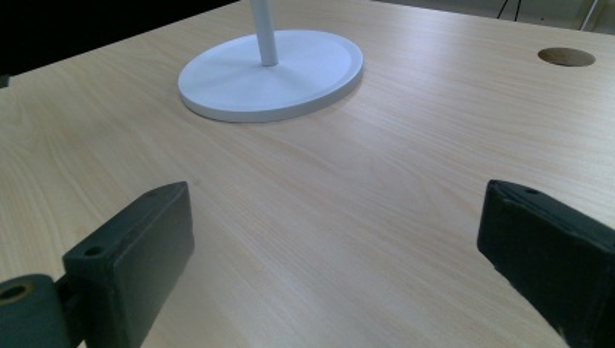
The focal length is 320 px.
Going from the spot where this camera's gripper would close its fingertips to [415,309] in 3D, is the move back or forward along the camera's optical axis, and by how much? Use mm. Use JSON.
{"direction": "forward", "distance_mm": 41}

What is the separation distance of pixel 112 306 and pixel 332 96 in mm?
264

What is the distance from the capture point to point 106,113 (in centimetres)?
32.7

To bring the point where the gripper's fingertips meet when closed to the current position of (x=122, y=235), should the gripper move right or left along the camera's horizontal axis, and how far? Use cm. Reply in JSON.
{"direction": "left", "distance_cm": 4.6}

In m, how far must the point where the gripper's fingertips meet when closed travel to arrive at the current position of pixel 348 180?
0.11

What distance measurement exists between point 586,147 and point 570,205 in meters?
0.07

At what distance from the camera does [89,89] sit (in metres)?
0.38

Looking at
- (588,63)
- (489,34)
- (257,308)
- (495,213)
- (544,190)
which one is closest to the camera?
(495,213)

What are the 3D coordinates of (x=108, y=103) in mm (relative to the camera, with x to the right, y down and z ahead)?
(-218, -77, 343)

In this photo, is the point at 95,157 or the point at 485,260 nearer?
the point at 485,260

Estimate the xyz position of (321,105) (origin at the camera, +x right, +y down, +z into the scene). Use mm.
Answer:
(13, -63, 292)

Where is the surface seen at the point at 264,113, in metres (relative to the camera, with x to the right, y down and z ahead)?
(-0.038, -0.054, 0.283)

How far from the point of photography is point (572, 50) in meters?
0.34

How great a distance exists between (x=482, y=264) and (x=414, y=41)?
1.030 ft

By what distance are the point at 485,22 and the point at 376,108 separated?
0.858ft

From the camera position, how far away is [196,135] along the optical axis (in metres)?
0.28

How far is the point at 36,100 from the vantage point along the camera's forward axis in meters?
0.37

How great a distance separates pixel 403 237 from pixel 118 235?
156mm

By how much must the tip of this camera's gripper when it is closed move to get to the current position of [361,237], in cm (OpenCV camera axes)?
(2.4, 3.1, 7.5)

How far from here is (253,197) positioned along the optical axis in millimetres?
219

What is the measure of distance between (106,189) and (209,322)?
14.7cm

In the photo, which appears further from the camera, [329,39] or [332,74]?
[329,39]

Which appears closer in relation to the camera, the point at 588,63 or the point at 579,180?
the point at 579,180

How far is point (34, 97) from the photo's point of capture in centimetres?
37.3

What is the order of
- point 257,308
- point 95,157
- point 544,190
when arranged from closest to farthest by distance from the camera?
1. point 257,308
2. point 544,190
3. point 95,157

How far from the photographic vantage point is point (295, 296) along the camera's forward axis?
0.538ft

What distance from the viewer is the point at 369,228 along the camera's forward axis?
0.19m
